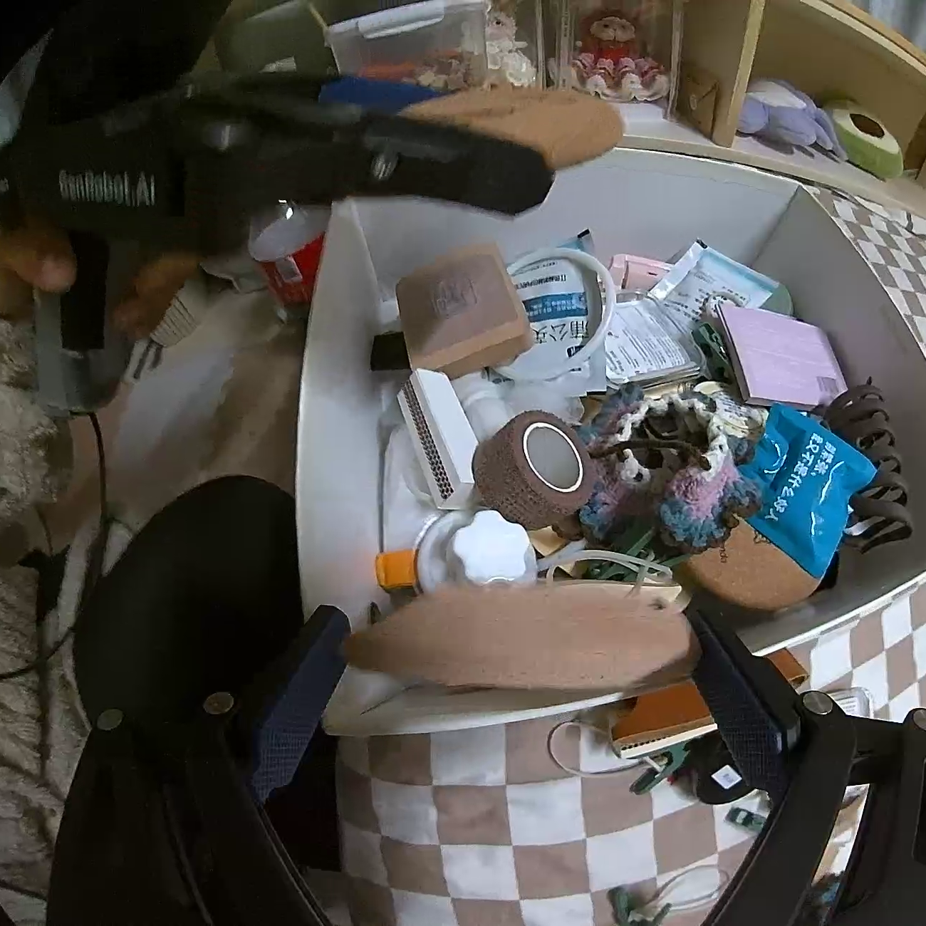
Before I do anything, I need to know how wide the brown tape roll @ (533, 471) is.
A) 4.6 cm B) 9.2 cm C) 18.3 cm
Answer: A)
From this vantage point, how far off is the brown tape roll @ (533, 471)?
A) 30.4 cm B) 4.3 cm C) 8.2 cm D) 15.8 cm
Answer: D)
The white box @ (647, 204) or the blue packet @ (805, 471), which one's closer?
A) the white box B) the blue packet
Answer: B)
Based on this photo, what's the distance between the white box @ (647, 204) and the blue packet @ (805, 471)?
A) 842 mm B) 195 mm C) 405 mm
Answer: B)
